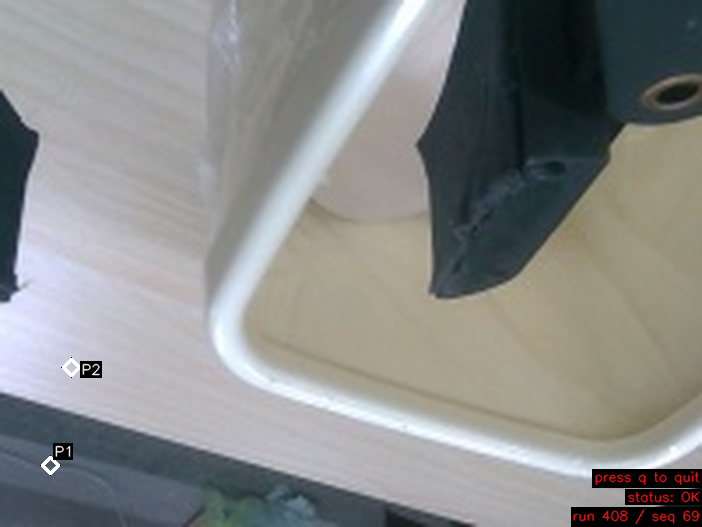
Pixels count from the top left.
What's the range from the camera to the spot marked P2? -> 16.4 inches
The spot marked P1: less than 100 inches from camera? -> Yep
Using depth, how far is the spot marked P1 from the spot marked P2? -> 51.7 inches
